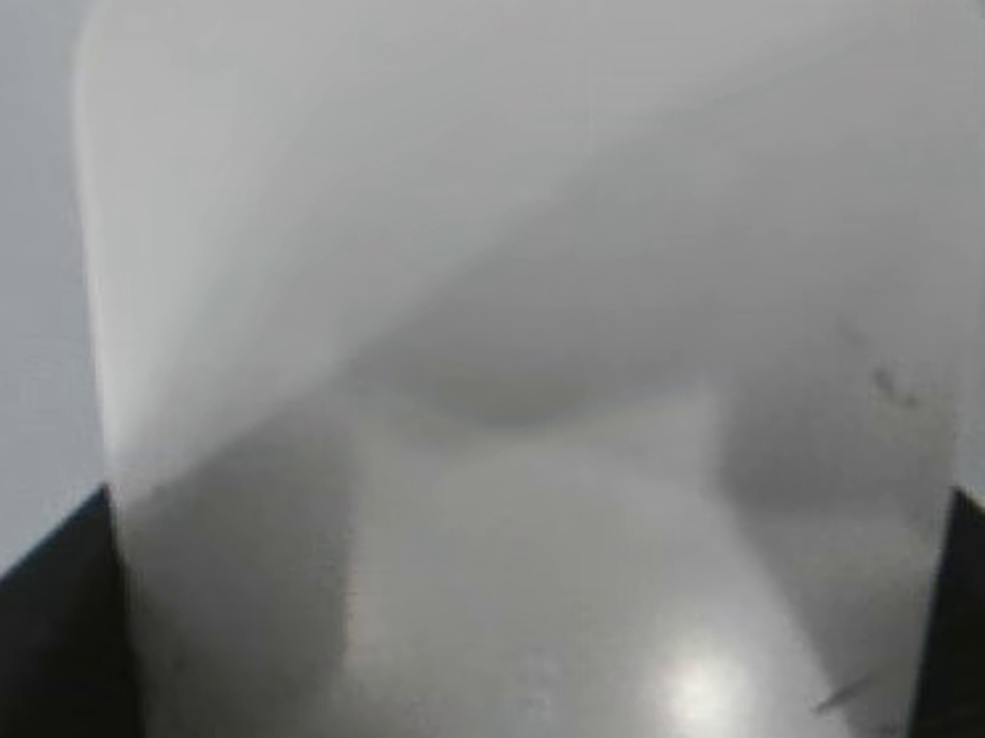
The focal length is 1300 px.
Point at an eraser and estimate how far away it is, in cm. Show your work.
Location: (532, 343)
Opposite edges: (102, 410), (954, 410)
Size in the image = 954 − 102 = 852 px
True size ≈ 6.0 cm
Distance from the camera = focal length × true size ÷ size in the image = 1300 × 6.0 ÷ 852 = 9.2 cm
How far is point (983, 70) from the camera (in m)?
0.085
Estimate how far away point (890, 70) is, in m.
0.085
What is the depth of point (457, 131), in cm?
8.6
